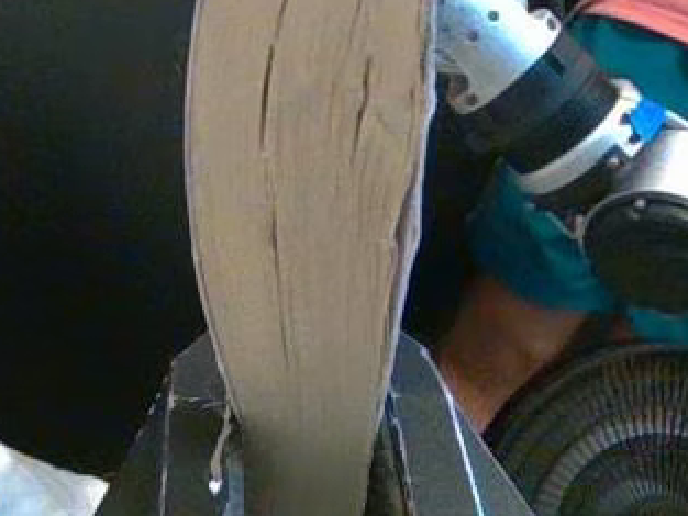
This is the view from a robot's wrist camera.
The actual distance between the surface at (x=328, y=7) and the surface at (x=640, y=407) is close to 77.7cm.
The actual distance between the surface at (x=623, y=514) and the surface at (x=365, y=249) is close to 79.9cm.
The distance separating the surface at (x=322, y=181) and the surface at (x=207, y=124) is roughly 1.0cm.
